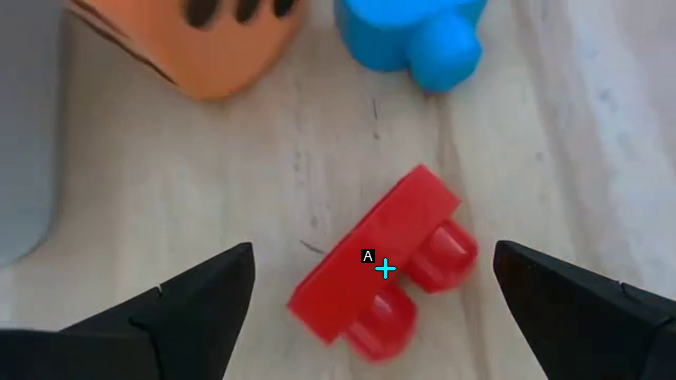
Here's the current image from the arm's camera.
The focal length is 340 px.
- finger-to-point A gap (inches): 0.3
